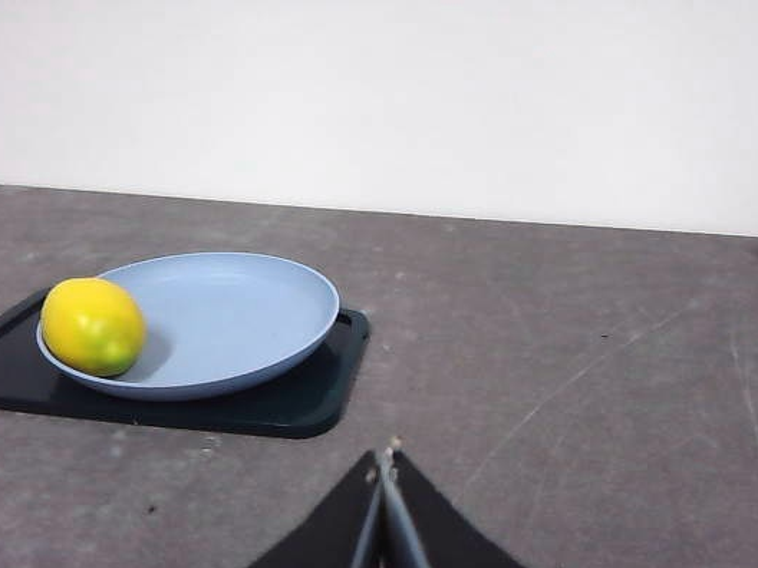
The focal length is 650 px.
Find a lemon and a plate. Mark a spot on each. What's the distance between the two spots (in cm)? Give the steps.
Lemon: pixel (92, 326), depth ≈ 39.0 cm
Plate: pixel (236, 323), depth ≈ 48.0 cm
Gap in the image plane ≈ 6.5 cm
Depth gap = 48.0 − 39.0 = 9.0 cm
Total distance = √(gap in the image plane² + depth gap²) = √(6.5² + 9.0²) = 11.1 cm
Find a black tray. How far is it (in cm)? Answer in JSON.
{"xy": [302, 400], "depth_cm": 40.1}
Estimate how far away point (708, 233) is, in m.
0.745
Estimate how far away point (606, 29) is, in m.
0.668
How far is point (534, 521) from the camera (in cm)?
32.3
